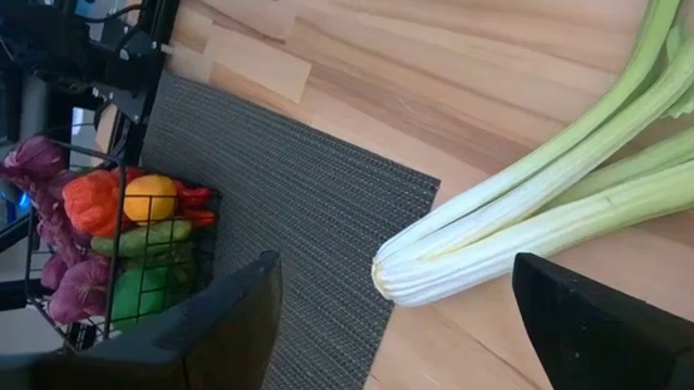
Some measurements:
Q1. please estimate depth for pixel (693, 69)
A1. Approximately 18.9cm

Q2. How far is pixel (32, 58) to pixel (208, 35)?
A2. Approximately 20.4cm

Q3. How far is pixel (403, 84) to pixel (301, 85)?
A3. Approximately 12.5cm

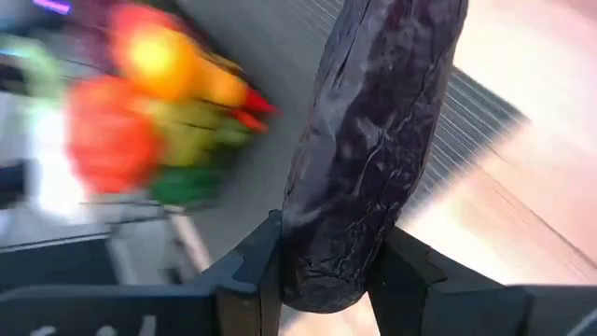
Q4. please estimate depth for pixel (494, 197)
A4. Approximately 22.1cm

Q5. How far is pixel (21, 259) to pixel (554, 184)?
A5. Approximately 257.2cm

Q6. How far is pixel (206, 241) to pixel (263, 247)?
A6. Approximately 35.7cm

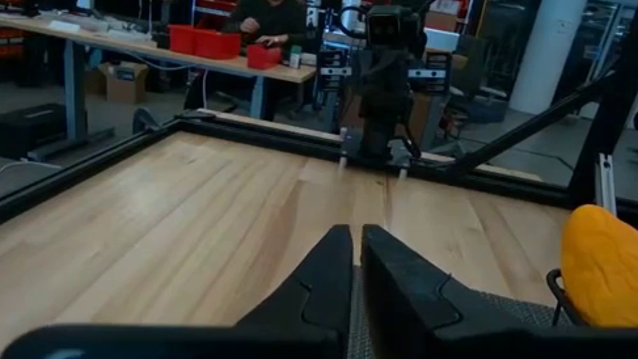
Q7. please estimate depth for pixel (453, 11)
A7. Approximately 303.3cm

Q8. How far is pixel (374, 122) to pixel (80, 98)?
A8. Approximately 270.5cm

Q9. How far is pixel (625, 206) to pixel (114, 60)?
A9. Approximately 422.5cm

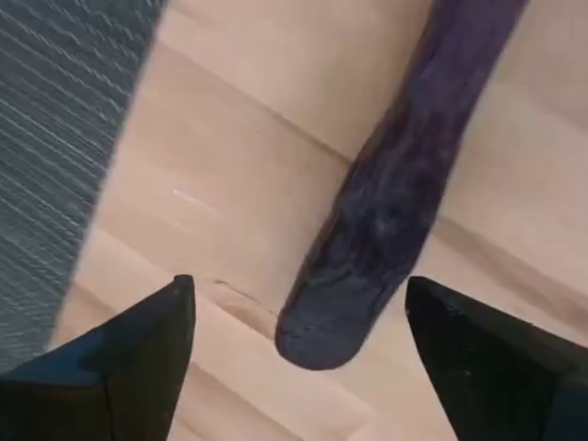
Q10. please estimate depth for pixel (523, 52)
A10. Approximately 12.7cm

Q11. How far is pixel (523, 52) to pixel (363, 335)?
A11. Approximately 10.8cm

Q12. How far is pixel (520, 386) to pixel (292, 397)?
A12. Approximately 15.2cm

